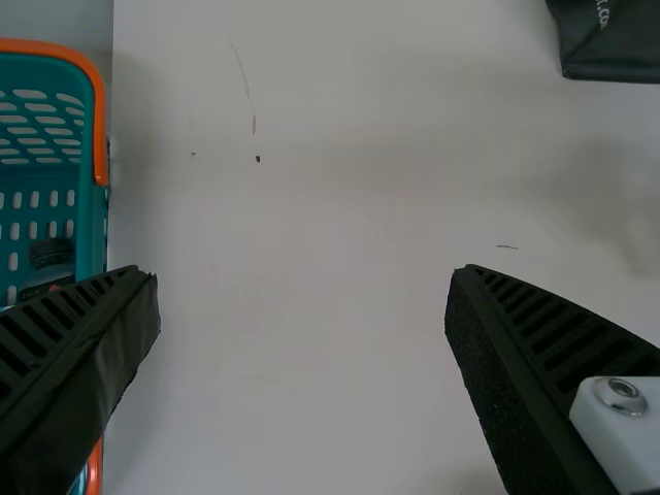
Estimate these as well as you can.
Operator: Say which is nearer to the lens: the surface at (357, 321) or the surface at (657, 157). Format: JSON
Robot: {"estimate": "surface at (357, 321)"}
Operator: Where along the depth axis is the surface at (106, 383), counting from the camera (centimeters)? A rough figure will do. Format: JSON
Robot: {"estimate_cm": 9}
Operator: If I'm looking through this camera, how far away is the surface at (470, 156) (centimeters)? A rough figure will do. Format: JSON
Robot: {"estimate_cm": 42}
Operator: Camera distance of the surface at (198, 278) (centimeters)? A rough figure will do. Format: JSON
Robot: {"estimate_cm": 34}
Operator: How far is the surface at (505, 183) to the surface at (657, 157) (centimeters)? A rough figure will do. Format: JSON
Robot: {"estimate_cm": 20}
